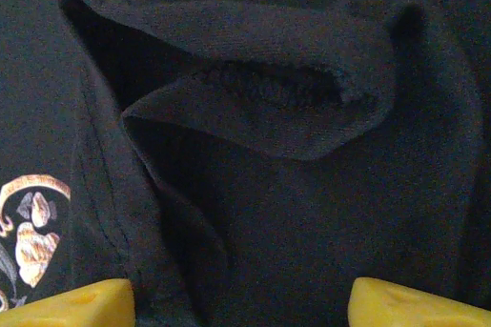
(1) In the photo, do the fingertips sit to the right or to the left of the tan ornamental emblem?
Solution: right
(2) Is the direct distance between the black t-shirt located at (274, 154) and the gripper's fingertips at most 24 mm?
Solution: No.
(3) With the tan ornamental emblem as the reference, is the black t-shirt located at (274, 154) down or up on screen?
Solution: up
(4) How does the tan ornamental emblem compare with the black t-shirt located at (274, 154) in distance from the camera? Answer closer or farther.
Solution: farther
